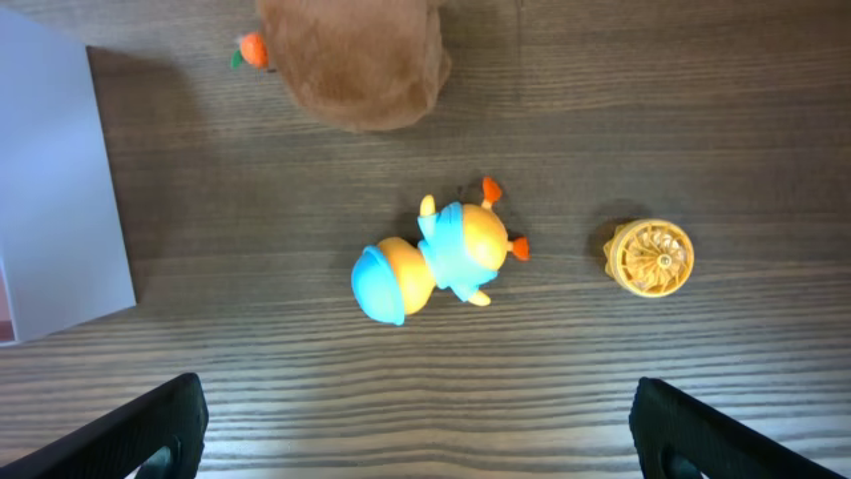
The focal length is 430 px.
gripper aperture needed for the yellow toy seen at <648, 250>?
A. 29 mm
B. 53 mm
B.
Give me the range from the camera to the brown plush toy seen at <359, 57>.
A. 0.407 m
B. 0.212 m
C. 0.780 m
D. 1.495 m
B.
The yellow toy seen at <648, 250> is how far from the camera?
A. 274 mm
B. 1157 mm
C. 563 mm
A.
